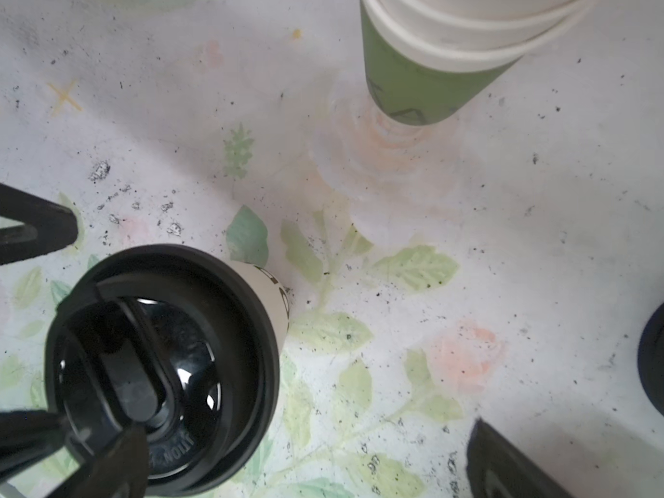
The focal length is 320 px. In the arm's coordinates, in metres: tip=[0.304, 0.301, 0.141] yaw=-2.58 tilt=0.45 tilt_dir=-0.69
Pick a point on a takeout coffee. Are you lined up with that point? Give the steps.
Takeout coffee: pixel (163, 370)
Going straight down, the gripper lands at: (332, 324)
Error right in the picture ≈ -0.047 m
Error up in the picture ≈ 0.015 m (measured parallel to the ground, though from here the point appears below the landing spot)
Picture right, in the arm's axes = (cos(yaw), sin(yaw)) = (cos(-2.58), sin(-2.58)) = (-0.846, -0.533)
Picture up, in the arm's axes = (-sin(yaw), cos(yaw)) = (0.533, -0.846)
Move = error right * picture right + error up * picture up = -0.047 * (-0.846, -0.533) + 0.015 * (0.533, -0.846) = (0.048, 0.012) m
New position = tip + move = (0.304, 0.301) + (0.048, 0.012) = (0.352, 0.313) m
Distance to move = sqrt(0.048^2 + 0.012^2) = 0.049 m
Lined up (within 0.02 m)? 0.049 >= 0.02, so no
